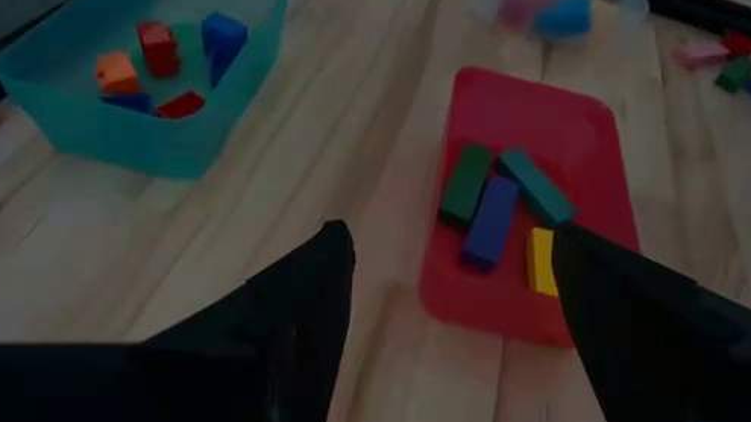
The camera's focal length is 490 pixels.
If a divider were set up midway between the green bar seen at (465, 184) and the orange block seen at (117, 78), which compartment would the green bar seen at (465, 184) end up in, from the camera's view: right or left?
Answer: Right
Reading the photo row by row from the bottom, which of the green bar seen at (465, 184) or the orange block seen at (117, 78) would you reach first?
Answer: The green bar
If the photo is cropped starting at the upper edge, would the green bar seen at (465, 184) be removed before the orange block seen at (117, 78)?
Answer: No
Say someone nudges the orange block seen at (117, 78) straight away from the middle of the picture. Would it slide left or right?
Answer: Left
